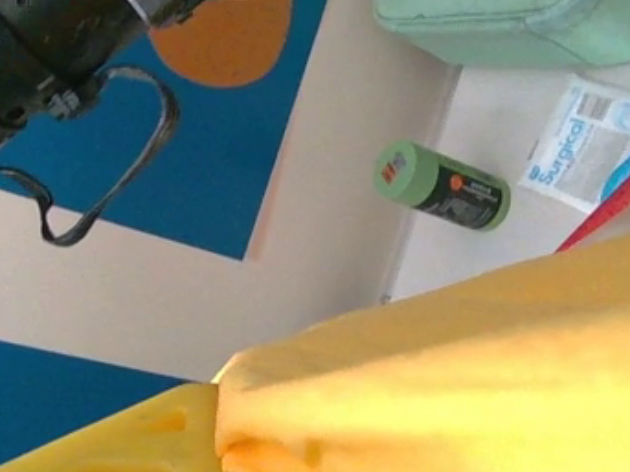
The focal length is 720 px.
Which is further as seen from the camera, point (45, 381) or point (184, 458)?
point (45, 381)

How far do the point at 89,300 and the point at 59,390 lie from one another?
0.083 meters

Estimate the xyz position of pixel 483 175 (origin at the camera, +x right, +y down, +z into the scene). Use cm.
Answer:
(13.7, -5.1, 61.5)

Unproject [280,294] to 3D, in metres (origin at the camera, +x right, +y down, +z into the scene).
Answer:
(-0.036, 0.057, 0.726)

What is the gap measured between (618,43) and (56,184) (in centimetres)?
45.2

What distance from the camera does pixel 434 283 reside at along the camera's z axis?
672mm

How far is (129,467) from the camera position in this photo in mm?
72

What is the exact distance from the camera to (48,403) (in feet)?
2.045

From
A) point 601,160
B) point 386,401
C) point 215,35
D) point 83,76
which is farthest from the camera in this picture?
point 215,35

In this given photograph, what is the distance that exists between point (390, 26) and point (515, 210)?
0.207 metres

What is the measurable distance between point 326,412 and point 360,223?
698 millimetres

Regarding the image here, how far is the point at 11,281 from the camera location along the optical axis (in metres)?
0.587

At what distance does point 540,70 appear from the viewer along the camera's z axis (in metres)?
0.629

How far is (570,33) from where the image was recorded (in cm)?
53.8

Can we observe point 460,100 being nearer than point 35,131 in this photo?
No

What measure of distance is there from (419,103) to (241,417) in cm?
73.2

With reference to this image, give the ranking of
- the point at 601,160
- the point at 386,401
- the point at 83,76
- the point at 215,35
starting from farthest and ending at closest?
the point at 215,35 → the point at 601,160 → the point at 83,76 → the point at 386,401

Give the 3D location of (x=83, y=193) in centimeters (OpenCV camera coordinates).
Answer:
(-20.0, -3.6, 60.6)

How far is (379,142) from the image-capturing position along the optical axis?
757mm

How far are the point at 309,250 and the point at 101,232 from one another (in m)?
0.214

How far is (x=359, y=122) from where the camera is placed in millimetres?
740

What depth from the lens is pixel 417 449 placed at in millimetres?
62

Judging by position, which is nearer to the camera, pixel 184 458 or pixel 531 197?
pixel 184 458
